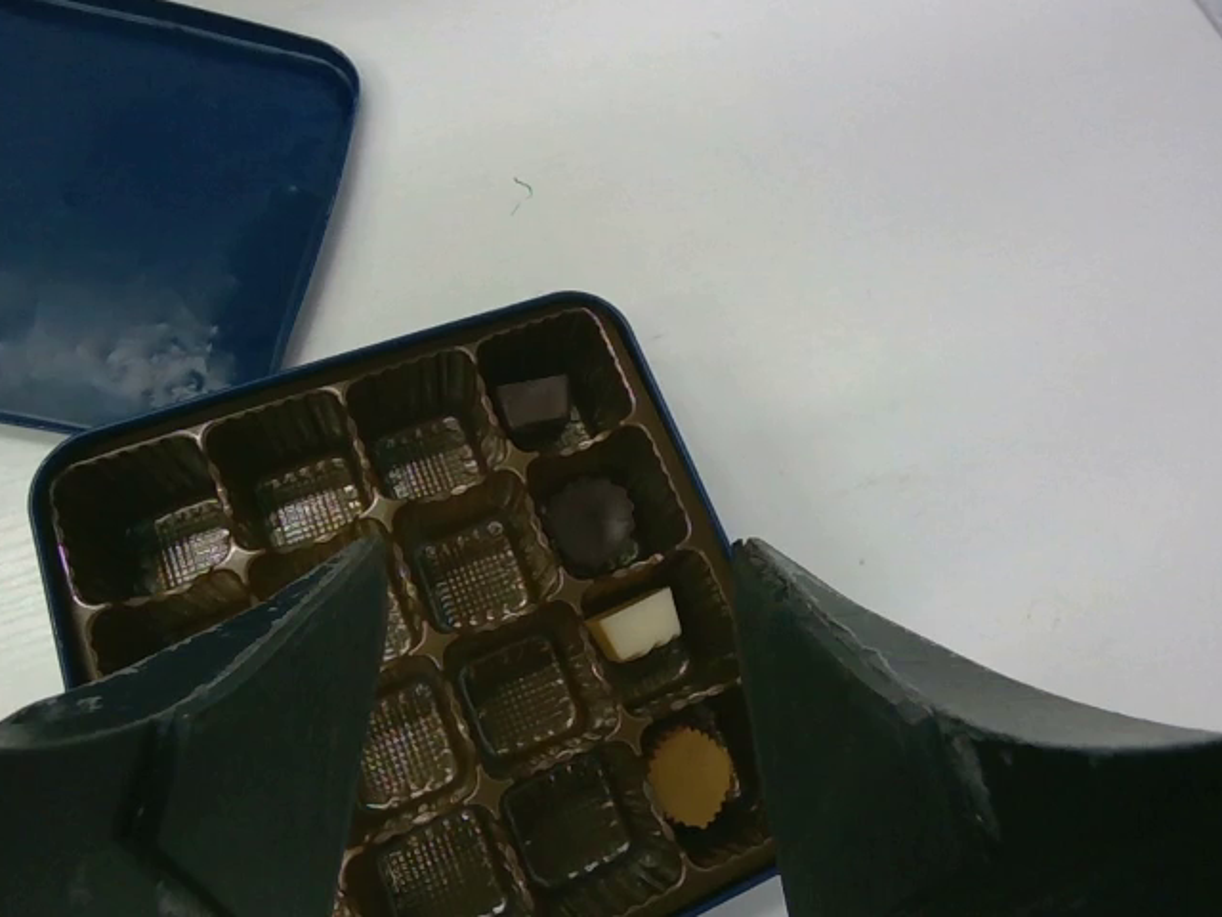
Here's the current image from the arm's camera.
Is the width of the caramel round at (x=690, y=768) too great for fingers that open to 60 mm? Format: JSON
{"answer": false}
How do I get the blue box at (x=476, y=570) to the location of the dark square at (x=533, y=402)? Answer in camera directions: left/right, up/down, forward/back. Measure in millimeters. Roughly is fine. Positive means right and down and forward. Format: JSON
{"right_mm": 18, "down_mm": -56, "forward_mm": 12}
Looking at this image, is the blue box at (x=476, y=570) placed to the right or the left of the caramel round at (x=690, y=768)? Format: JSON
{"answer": "left"}
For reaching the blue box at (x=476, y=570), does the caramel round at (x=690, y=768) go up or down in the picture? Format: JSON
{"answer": "up"}
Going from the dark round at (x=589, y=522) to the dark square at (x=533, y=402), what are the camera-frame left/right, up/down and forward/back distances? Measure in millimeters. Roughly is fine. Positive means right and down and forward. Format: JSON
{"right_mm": -19, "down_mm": -41, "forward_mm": 4}
